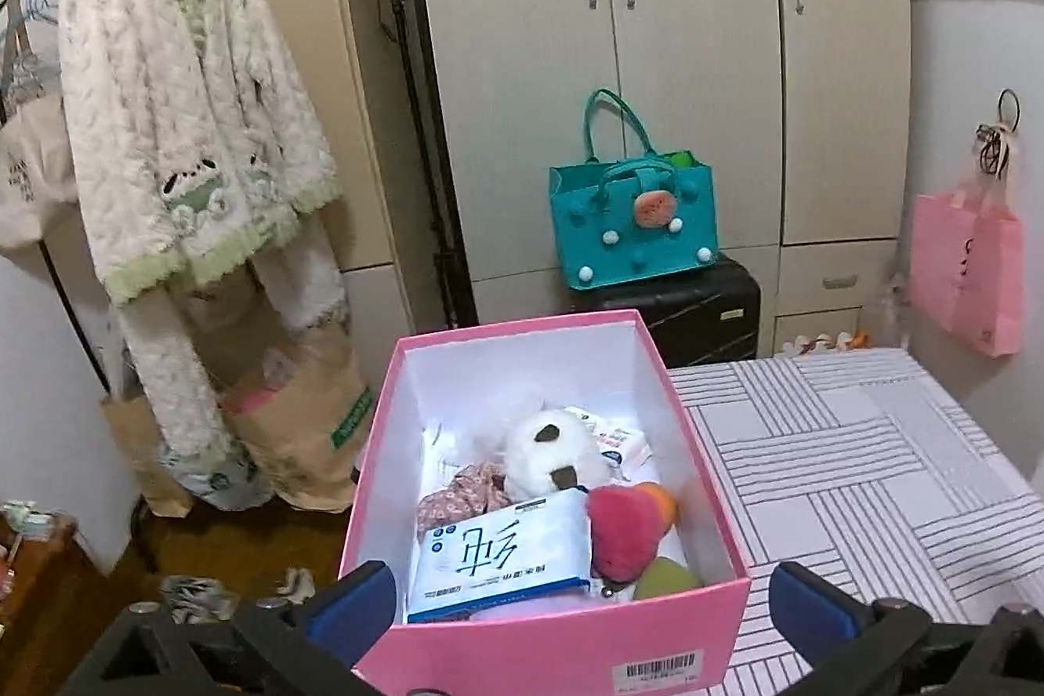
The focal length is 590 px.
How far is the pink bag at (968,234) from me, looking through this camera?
Looks like 36 inches.
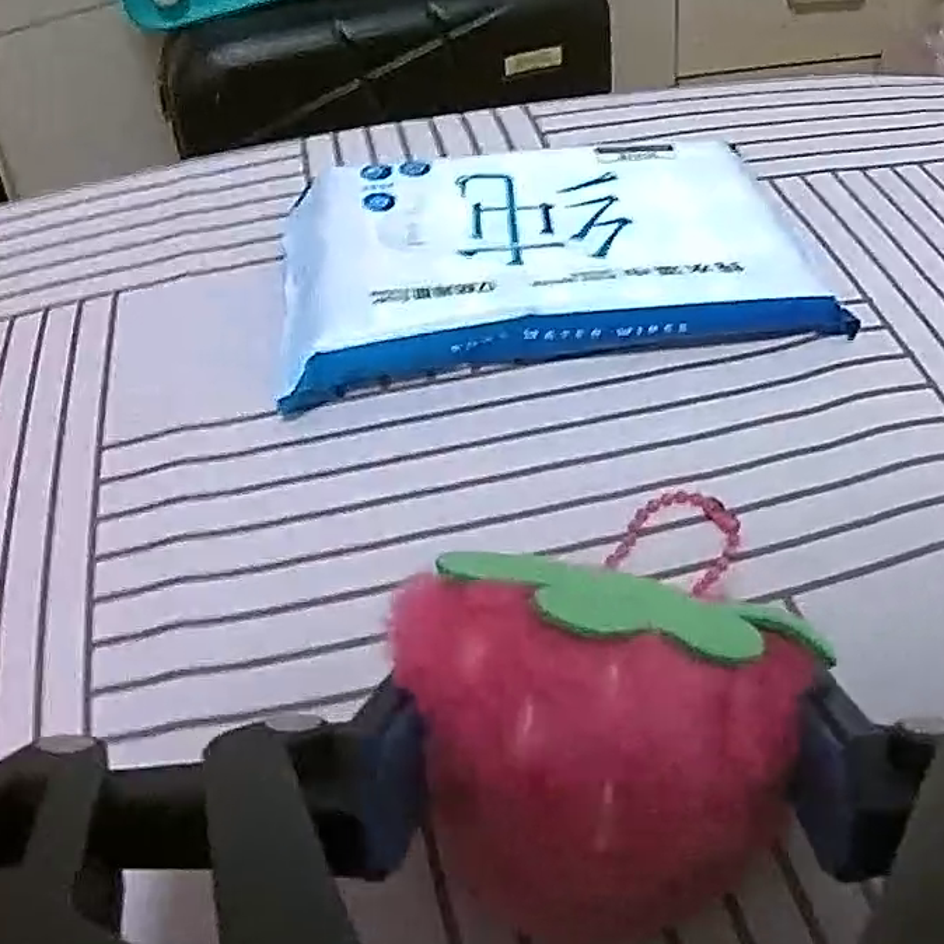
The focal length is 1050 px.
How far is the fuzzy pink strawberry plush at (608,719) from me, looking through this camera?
Looks like 5 inches.
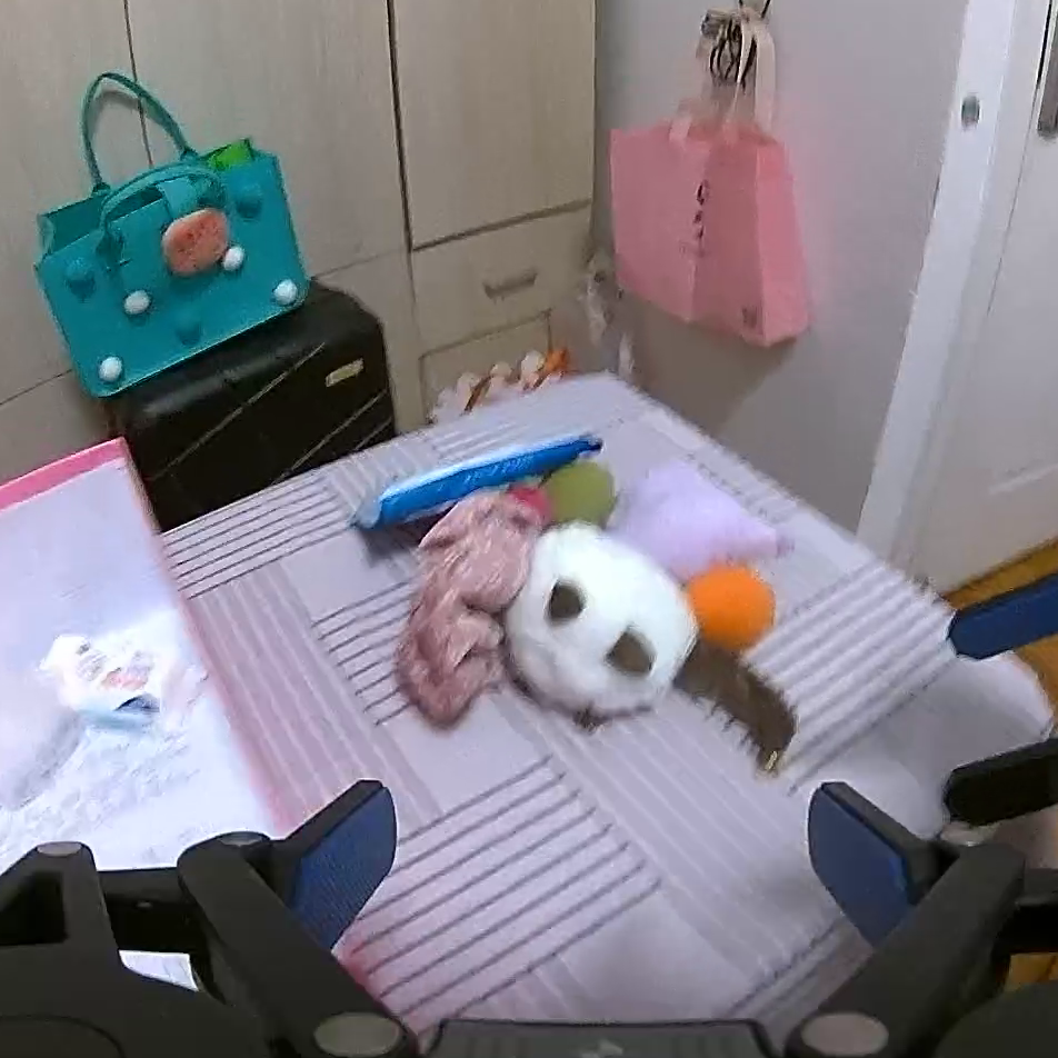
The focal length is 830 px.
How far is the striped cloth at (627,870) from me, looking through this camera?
Looks like 13 inches.
